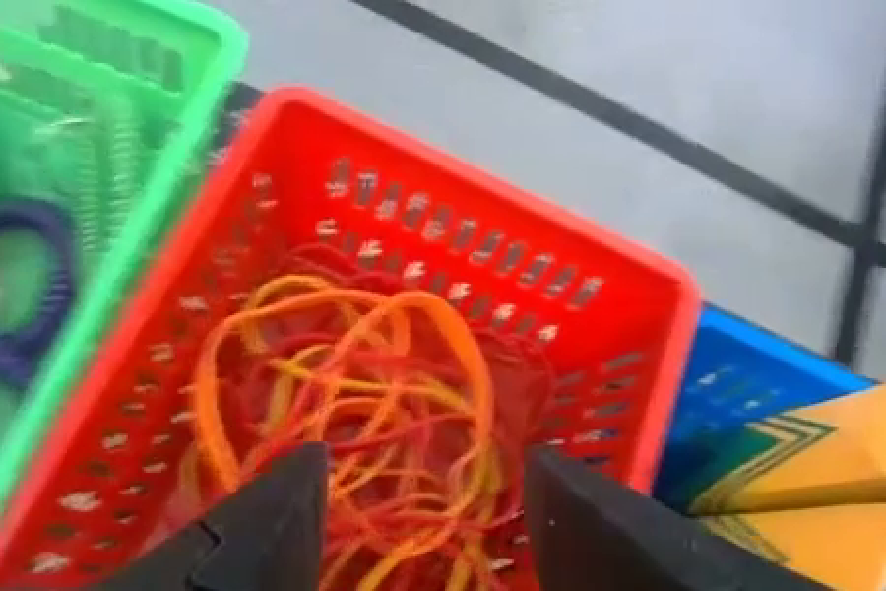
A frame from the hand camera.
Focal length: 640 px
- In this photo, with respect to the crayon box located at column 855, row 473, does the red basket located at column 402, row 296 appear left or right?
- left
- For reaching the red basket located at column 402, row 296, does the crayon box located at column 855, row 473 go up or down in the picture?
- up
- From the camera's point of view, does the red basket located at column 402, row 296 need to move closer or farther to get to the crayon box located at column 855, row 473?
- closer
